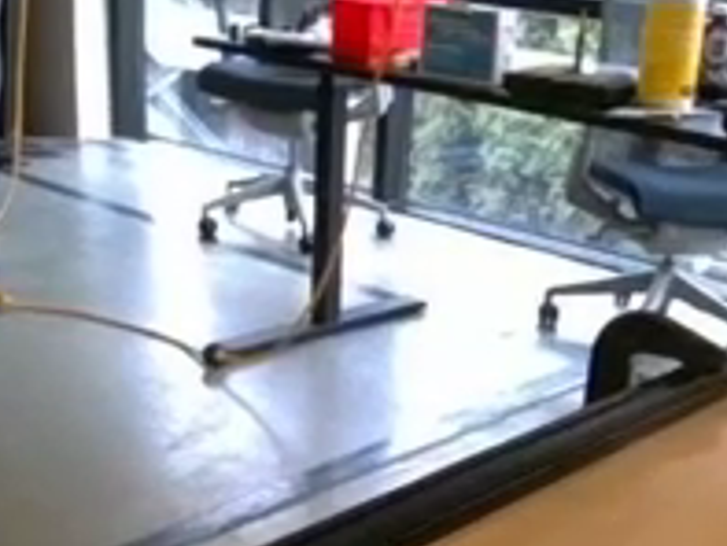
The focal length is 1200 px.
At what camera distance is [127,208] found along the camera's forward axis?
4.402 meters

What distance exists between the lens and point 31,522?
2.224 meters

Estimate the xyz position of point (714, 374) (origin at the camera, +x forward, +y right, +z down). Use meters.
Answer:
(0.677, 0.203, 0.059)

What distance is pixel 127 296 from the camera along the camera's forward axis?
350.6cm

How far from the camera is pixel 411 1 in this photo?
8.458 ft

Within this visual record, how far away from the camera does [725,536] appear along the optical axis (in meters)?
0.516

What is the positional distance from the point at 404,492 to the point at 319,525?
0.167 ft

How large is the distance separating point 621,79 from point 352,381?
1.055m

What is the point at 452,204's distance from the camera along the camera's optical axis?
436.1 centimetres

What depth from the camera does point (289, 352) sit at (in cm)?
317.9

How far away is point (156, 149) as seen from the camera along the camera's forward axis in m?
5.291

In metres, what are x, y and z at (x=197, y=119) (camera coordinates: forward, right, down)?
(5.121, -0.671, -0.613)

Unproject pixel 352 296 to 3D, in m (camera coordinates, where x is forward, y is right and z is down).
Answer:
(3.614, -0.026, 0.080)

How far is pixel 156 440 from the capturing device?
8.533 ft

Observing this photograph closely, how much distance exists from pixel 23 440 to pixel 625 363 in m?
2.073
